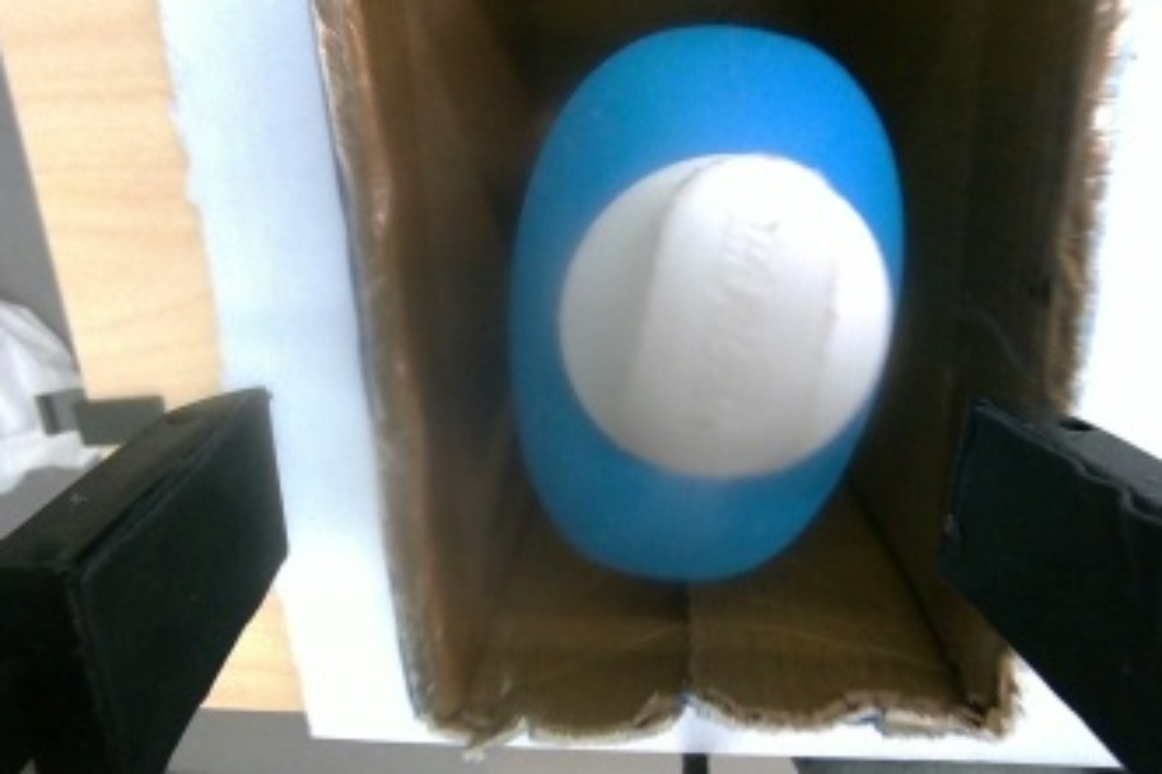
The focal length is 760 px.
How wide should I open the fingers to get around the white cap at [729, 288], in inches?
1.3 in
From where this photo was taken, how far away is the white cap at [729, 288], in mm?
69 mm
